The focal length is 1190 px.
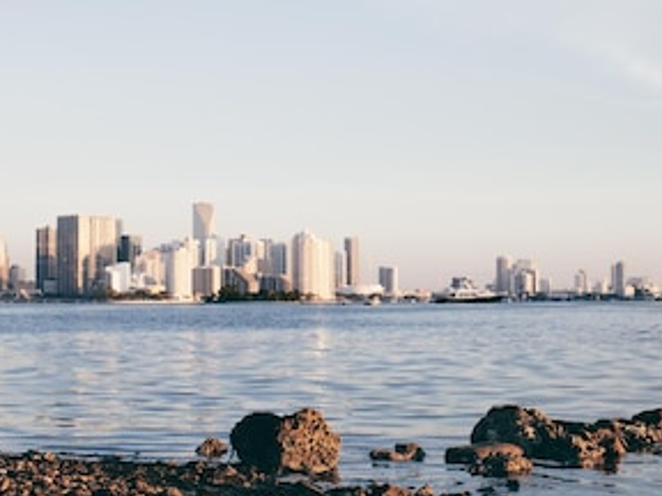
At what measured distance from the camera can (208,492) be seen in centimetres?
1937

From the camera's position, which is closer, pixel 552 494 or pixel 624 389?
pixel 552 494

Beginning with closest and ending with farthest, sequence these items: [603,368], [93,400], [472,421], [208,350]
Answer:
[472,421] → [93,400] → [603,368] → [208,350]

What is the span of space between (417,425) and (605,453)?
8.01 metres

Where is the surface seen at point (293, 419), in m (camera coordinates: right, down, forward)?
(-0.80, 3.55, 24.82)

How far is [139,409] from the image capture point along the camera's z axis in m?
37.7

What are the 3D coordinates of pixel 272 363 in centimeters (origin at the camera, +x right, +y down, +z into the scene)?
(-317, 624, 6412)

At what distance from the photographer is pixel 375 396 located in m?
42.9

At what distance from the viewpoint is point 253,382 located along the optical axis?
5067 centimetres

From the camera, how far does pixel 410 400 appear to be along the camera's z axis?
135ft

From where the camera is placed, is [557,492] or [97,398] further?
[97,398]

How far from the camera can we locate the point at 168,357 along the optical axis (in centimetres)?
6902

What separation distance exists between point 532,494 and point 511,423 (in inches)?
219

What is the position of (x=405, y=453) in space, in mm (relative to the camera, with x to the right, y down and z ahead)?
(1605, 4450, 26024)

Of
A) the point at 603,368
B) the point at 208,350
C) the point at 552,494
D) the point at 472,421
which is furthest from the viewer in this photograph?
the point at 208,350

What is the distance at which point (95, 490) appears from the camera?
18.3m

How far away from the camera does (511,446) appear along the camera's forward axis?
25577 mm

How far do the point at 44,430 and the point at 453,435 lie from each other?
10848mm

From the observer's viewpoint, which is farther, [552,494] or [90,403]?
[90,403]

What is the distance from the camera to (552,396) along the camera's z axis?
143ft

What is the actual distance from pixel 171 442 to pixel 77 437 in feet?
8.42

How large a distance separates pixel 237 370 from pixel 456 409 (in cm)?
2190

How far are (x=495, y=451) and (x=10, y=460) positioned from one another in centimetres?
979
